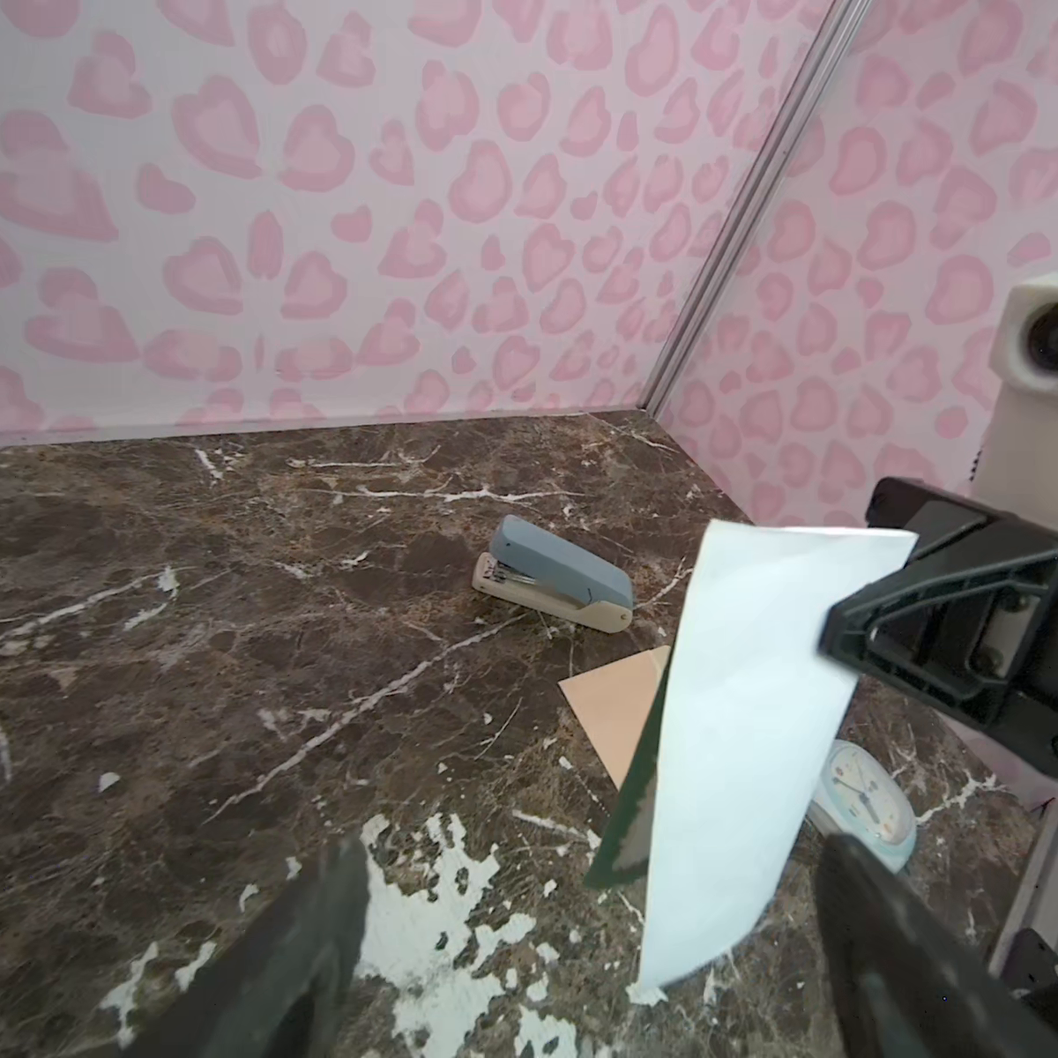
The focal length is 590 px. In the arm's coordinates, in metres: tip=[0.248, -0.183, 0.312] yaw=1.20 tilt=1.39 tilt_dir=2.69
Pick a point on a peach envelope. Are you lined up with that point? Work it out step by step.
Peach envelope: at (617, 706)
Spot straight below the gripper: below the picture
Gap right in the picture ≈ 0.158 m
Gap up in the picture ≈ 0.275 m
Picture right, in the arm's axes = (cos(yaw), sin(yaw)) = (cos(1.20), sin(1.20)) = (0.362, 0.932)
Picture up, in the arm's axes = (-sin(yaw), cos(yaw)) = (-0.932, 0.362)
Move = gap right × picture right + gap up × picture up = 0.158 × (0.362, 0.932) + 0.275 × (-0.932, 0.362) = (-0.199, 0.247) m
Goal = tip + move = (0.248, -0.183) + (-0.199, 0.247) = (0.049, 0.064) m
Length of the move = √((-0.199)² + 0.247²) = 0.317 m
Lined up (within 0.02 m)? 0.317 ≥ 0.02, so no
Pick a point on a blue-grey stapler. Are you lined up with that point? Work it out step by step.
Blue-grey stapler: at (557, 587)
Spot straight below the gripper: below the picture
Gap right in the picture ≈ 0.086 m
Gap up in the picture ≈ 0.354 m
Picture right, in the arm's axes = (cos(yaw), sin(yaw)) = (cos(1.20), sin(1.20)) = (0.362, 0.932)
Picture up, in the arm's axes = (-sin(yaw), cos(yaw)) = (-0.932, 0.362)
Move = gap right × picture right + gap up × picture up = 0.086 × (0.362, 0.932) + 0.354 × (-0.932, 0.362) = (-0.299, 0.208) m
Goal = tip + move = (0.248, -0.183) + (-0.299, 0.208) = (-0.051, 0.025) m
Length of the move = √((-0.299)² + 0.208²) = 0.364 m
Lined up (within 0.02 m)? 0.364 ≥ 0.02, so no
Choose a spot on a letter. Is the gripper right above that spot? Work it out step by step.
Letter: at (745, 715)
Spot straight below the gripper: below the picture
Gap right in the picture ≈ 0.060 m
Gap up in the picture ≈ 0.059 m
Picture right, in the arm's axes = (cos(yaw), sin(yaw)) = (cos(1.20), sin(1.20)) = (0.362, 0.932)
Picture up, in the arm's axes = (-sin(yaw), cos(yaw)) = (-0.932, 0.362)
Move = gap right × picture right + gap up × picture up = 0.060 × (0.362, 0.932) + 0.059 × (-0.932, 0.362) = (-0.033, 0.077) m
Goal = tip + move = (0.248, -0.183) + (-0.033, 0.077) = (0.215, -0.106) m
Length of the move = √((-0.033)² + 0.077²) = 0.084 m
Lined up (within 0.02 m)? 0.084 ≥ 0.02, so no
